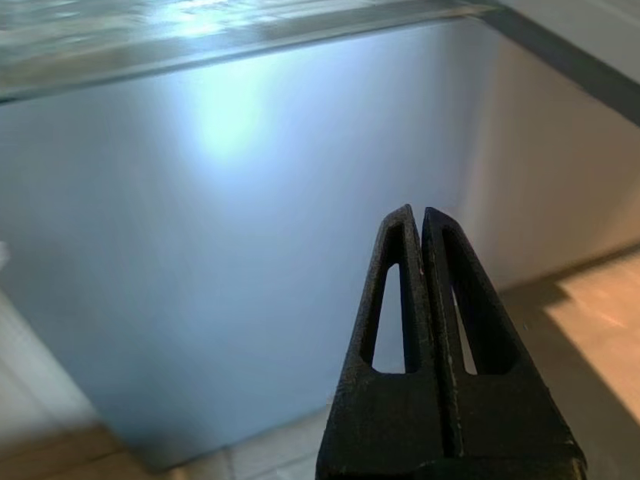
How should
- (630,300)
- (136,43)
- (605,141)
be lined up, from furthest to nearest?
(630,300) > (605,141) > (136,43)

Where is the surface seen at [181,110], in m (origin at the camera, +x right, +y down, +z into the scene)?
(-0.138, -0.131, 0.519)

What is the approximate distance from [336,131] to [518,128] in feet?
0.961

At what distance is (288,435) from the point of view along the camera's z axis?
103.0cm

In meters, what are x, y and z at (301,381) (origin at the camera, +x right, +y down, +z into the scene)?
(-0.033, 0.266, 0.942)

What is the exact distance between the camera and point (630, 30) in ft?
1.063

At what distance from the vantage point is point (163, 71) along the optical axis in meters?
0.489

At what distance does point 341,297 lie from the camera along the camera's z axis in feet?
2.650

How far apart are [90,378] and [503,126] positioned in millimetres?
688

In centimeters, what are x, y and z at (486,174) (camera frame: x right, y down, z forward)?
(25.6, -10.2, 74.3)

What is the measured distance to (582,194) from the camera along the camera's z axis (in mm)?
950

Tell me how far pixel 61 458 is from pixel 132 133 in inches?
30.37

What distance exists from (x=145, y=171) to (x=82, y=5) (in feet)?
0.543

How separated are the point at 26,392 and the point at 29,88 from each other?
565mm

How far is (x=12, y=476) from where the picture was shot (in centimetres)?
99.0

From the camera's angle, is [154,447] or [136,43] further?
[154,447]

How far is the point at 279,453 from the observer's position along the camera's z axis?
1.009m

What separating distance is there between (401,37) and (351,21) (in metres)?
0.058

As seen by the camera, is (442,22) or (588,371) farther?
(588,371)

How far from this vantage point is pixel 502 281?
3.504 feet

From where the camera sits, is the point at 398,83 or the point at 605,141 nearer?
the point at 398,83

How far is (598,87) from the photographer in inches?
14.37

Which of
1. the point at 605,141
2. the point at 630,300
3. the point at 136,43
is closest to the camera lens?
the point at 136,43
